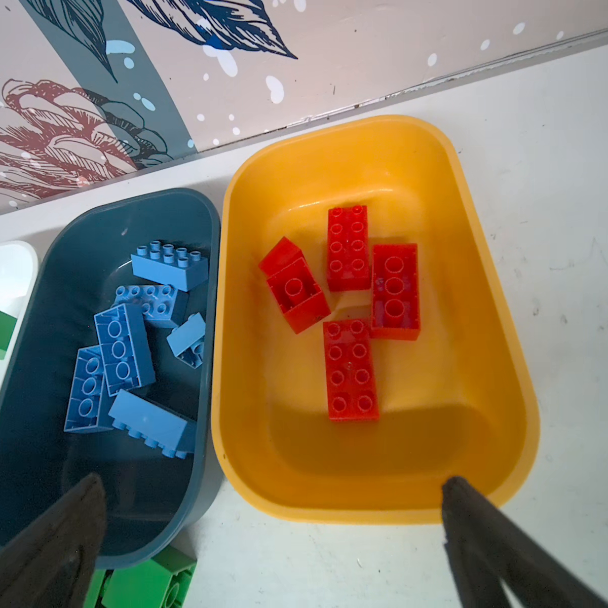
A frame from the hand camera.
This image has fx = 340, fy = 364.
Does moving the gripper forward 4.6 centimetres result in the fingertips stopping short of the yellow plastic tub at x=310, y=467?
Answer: Yes.
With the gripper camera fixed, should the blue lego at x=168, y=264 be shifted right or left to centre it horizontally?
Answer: right
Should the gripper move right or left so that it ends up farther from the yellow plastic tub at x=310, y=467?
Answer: left
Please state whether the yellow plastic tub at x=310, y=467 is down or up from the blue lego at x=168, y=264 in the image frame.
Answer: down
